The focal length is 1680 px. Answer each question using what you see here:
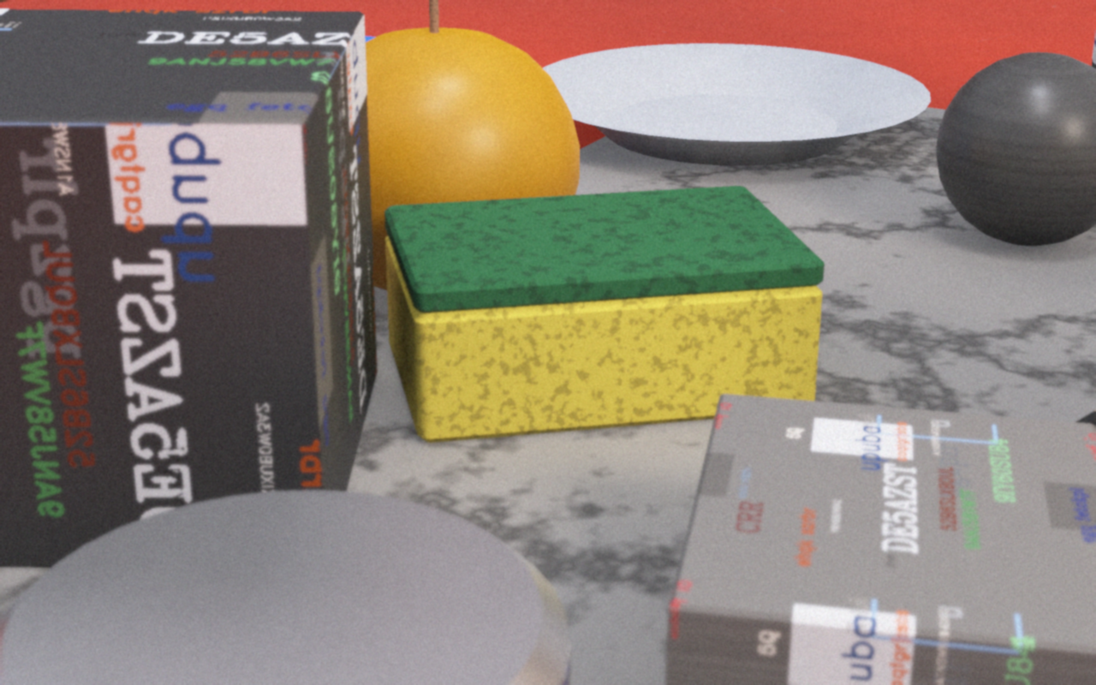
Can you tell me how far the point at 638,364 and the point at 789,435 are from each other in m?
0.070

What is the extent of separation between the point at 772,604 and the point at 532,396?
0.127 metres

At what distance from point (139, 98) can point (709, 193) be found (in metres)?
0.167

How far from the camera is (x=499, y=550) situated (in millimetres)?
261

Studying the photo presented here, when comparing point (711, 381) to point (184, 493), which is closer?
point (184, 493)

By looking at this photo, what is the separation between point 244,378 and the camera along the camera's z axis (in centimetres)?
30.8

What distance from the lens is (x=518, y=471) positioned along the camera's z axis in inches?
14.32

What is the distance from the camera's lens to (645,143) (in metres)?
0.580

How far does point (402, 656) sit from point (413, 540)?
0.107 ft

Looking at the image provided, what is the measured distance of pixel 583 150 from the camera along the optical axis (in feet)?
1.959

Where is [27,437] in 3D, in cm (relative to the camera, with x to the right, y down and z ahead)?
(-9.7, 1.8, 31.3)

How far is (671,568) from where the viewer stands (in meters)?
0.326

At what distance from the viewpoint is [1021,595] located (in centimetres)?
26.0

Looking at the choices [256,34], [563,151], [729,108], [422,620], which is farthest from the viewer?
[729,108]

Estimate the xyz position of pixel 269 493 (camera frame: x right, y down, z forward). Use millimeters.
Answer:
(-46, 25, 278)

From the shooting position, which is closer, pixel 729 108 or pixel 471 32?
pixel 471 32

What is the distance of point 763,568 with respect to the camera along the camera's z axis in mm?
267
